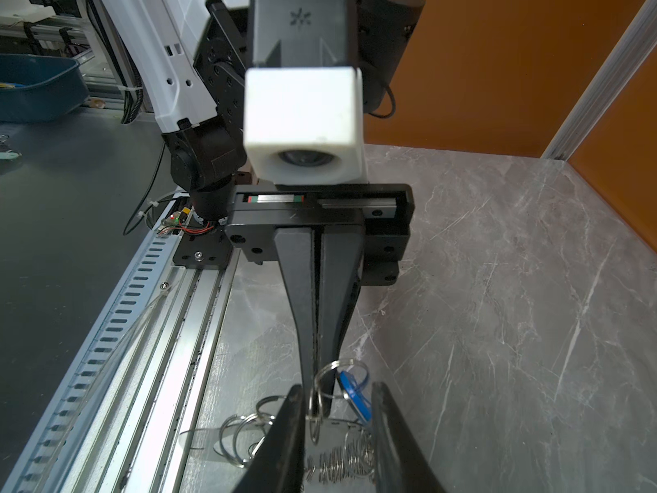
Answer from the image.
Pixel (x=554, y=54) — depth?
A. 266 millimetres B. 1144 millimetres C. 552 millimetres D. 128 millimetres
C. 552 millimetres
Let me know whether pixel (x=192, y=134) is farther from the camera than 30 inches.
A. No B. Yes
A. No
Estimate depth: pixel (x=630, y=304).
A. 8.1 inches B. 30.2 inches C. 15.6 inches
C. 15.6 inches
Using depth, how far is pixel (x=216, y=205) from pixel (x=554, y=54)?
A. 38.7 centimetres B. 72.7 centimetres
B. 72.7 centimetres
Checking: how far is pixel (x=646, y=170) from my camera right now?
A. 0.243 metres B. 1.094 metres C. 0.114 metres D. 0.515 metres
D. 0.515 metres
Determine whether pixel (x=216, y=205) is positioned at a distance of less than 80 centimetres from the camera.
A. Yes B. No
A. Yes
